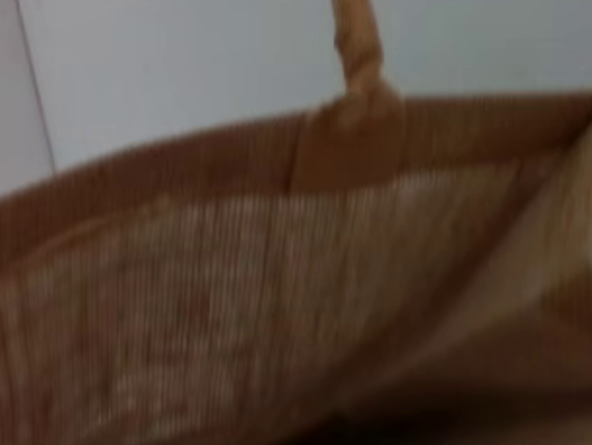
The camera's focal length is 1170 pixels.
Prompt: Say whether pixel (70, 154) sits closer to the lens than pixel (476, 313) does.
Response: No.

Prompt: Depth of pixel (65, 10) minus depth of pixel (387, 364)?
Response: ~45.7 cm.

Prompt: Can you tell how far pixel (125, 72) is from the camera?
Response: ~88.7 cm.

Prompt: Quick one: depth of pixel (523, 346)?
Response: ~45.0 cm.

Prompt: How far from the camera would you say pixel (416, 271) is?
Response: ~45.6 cm.

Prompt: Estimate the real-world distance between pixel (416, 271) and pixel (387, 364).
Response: ~4.7 cm.

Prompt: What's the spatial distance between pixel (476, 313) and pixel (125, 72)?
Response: ~49.8 cm.

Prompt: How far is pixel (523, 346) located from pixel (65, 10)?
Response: ~59.6 cm.

